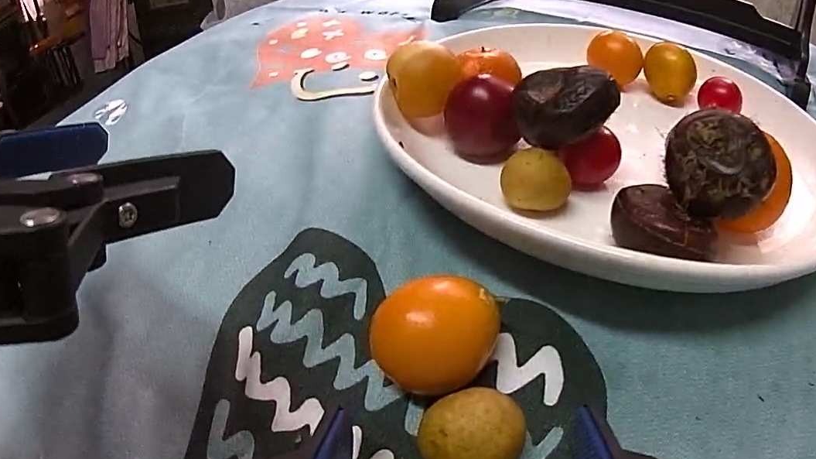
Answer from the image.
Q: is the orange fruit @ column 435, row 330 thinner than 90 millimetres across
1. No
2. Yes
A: 2.
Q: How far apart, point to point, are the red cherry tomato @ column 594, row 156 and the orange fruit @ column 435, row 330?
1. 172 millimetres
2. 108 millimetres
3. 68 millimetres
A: 2.
